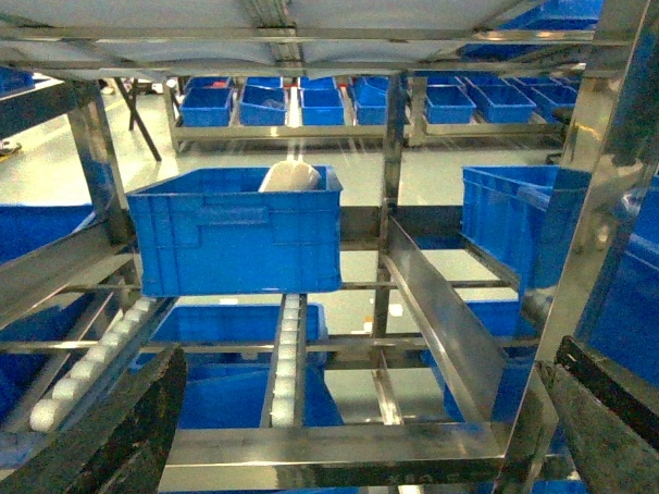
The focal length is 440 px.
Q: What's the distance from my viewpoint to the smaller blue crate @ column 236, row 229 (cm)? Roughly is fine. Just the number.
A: 65
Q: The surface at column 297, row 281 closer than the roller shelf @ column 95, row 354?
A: No.
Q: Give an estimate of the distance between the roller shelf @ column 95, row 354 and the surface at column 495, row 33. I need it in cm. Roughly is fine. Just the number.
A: 59
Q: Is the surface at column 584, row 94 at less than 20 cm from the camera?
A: No.
